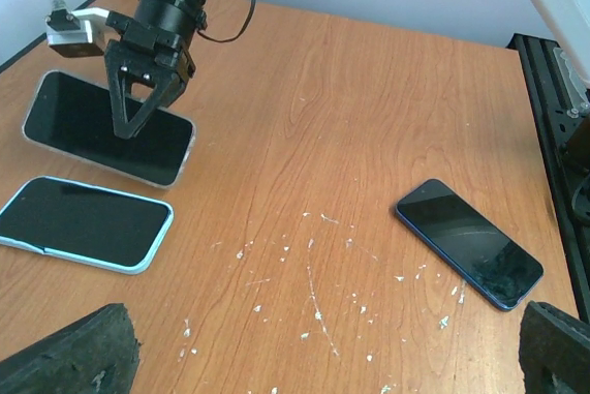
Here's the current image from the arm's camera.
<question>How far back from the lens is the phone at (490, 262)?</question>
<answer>Around 391 millimetres.</answer>
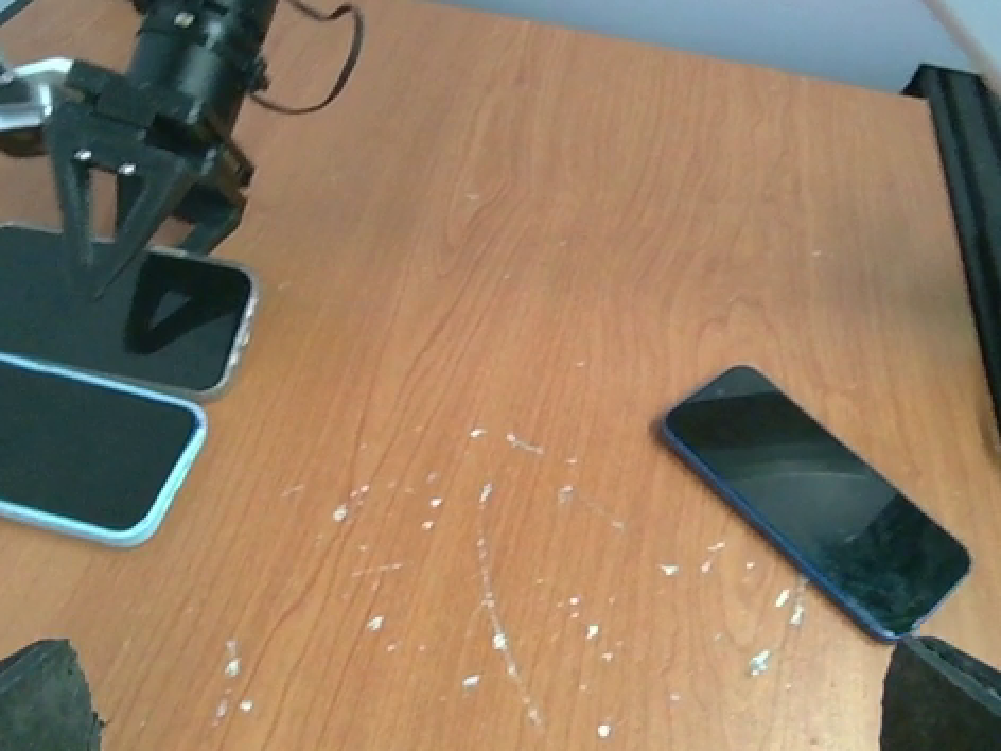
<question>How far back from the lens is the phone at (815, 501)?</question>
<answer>Around 397 millimetres.</answer>
